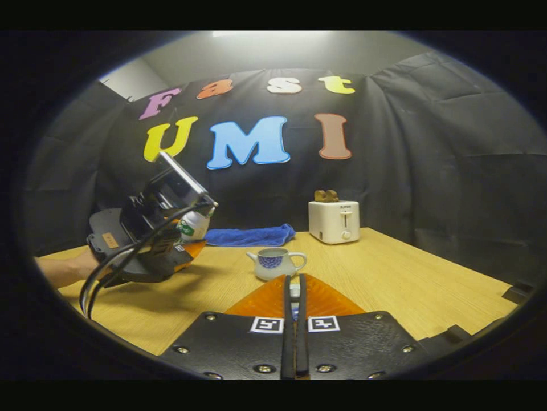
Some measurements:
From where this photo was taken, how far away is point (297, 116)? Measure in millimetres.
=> 736 mm or so.
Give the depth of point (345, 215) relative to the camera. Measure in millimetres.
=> Around 512 mm.
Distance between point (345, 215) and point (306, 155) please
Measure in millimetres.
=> Close to 369 mm.
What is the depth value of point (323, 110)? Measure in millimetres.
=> 726 mm.
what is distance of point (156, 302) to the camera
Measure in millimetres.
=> Maybe 212 mm.
